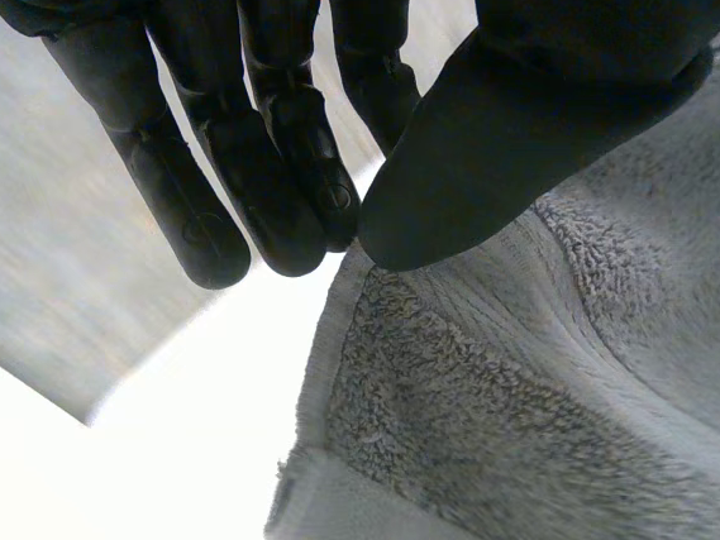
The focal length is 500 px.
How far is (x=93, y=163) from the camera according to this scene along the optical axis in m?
0.594

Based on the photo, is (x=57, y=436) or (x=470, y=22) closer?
(x=57, y=436)

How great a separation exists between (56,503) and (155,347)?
23.5 cm

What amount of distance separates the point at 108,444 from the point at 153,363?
0.123m

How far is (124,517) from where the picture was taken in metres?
0.460

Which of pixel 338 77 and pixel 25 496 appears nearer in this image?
pixel 25 496

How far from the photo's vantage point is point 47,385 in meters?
0.635

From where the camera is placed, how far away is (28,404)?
59.0 centimetres

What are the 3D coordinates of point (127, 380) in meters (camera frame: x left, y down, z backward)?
(0.323, 0.153, -0.676)

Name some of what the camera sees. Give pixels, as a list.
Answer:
- towel (513, 416)

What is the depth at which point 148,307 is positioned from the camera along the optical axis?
672mm

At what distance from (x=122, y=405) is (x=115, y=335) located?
94 millimetres

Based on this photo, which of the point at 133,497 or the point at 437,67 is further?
the point at 437,67

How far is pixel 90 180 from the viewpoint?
597mm

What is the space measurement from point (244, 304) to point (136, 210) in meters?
0.183

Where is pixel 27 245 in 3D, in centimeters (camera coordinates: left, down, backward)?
(40.1, -2.9, -58.5)

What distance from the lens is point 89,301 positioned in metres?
0.635

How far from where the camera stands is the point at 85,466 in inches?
22.51
